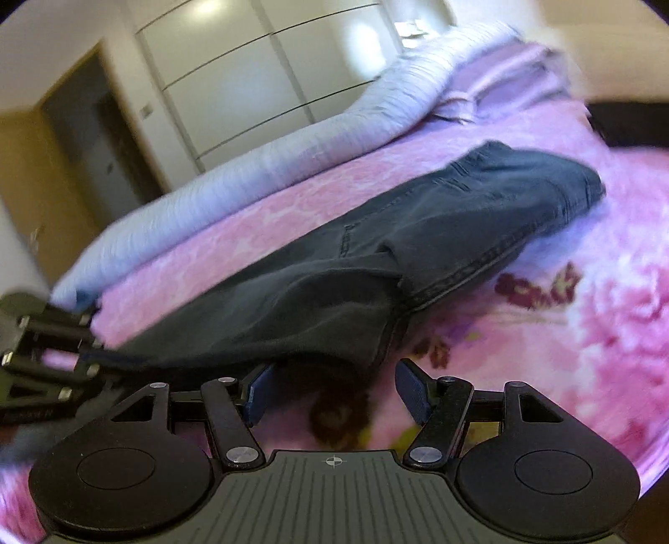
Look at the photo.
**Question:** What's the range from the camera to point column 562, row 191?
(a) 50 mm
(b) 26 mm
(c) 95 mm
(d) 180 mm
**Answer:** (d)

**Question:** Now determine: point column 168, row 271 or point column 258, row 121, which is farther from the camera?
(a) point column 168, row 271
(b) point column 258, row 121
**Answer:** (b)

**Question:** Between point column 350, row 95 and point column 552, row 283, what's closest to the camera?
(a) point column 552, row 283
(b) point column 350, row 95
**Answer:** (a)

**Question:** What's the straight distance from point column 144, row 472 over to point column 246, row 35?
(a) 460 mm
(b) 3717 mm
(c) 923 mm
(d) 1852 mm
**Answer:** (d)

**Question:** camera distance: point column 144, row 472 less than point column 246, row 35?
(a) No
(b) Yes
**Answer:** (b)

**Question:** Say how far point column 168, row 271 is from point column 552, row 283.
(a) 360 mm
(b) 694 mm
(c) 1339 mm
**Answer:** (b)

